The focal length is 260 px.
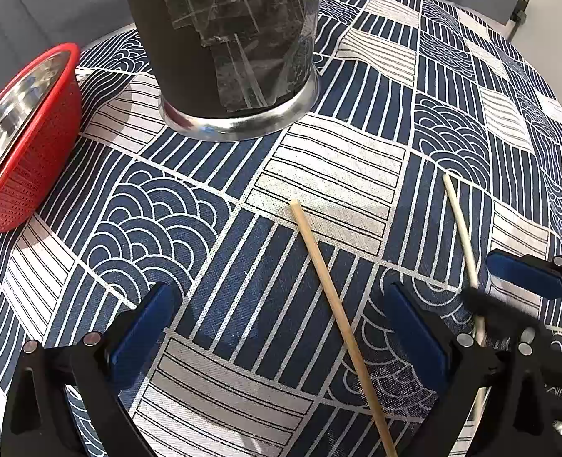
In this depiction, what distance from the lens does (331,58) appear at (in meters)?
0.172

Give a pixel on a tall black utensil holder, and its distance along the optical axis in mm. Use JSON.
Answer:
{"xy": [227, 26], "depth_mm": 76}

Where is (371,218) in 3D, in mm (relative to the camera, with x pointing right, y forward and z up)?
(47, 128, 5)

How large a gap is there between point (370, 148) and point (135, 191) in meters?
0.141

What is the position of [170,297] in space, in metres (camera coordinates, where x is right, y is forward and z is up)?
(-0.050, 0.107, -0.032)

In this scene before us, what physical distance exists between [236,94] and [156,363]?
5.51 inches

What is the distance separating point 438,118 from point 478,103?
0.247 feet

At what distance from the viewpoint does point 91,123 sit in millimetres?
148

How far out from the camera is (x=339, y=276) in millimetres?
118

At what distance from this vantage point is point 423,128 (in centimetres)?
15.0

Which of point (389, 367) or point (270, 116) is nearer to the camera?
point (389, 367)

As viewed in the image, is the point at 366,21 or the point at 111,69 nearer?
the point at 111,69

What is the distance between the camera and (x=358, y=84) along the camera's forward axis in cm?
16.1

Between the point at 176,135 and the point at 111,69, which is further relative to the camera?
the point at 111,69

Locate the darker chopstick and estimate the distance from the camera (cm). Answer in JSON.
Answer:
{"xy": [338, 309], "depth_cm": 11.1}

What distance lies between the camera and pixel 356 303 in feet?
0.375

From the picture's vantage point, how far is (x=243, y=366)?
0.342ft

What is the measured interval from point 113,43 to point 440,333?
374mm

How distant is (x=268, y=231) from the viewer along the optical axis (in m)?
0.125
